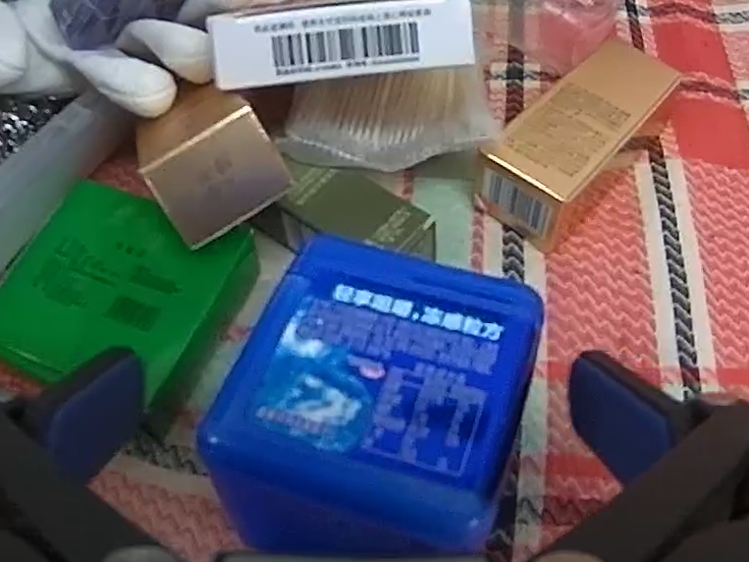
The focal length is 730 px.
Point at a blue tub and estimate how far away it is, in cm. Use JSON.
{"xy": [382, 408], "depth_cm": 12.3}
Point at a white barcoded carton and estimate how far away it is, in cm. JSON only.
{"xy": [343, 44], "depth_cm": 18.0}
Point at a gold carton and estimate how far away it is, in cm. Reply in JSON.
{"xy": [578, 142], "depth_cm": 21.1}
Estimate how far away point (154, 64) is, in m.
0.206
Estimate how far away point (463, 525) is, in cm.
11.0
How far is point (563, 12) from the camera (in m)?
0.288
